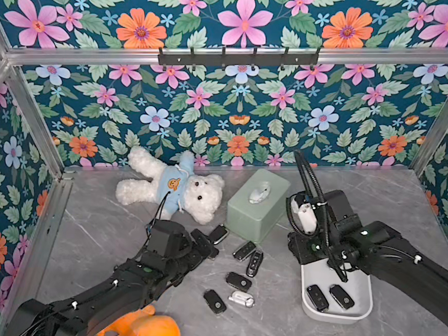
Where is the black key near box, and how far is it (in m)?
(319, 300), 0.921 m
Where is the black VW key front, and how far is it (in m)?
(216, 305), 0.919 m
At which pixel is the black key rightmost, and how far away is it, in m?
(339, 294), 0.937 m
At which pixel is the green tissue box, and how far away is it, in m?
(261, 200), 1.048 m
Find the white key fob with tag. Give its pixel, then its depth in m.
(247, 300), 0.931 m
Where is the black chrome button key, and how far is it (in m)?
(244, 250), 1.007 m
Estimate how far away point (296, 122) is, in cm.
113.6
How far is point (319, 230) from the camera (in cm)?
69.9
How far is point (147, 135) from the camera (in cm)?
116.0
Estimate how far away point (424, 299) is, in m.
0.521
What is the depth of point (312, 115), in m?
1.113
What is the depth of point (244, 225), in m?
1.047
